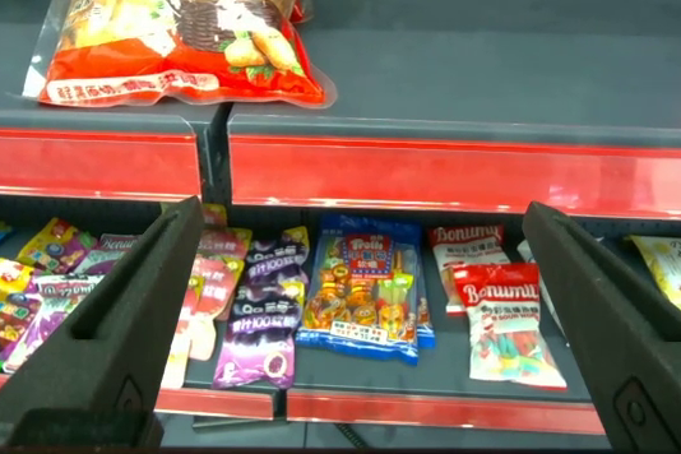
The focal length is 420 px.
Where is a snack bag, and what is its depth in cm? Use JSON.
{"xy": [183, 46], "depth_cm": 24.3}
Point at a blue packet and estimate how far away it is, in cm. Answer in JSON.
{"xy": [366, 288], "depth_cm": 49.3}
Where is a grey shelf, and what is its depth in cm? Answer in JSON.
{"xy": [463, 72], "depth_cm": 28.5}
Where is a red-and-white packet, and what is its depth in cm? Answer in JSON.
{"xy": [503, 319], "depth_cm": 46.9}
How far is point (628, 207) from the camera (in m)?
0.246
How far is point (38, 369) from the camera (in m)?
0.072
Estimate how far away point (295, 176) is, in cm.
24.6
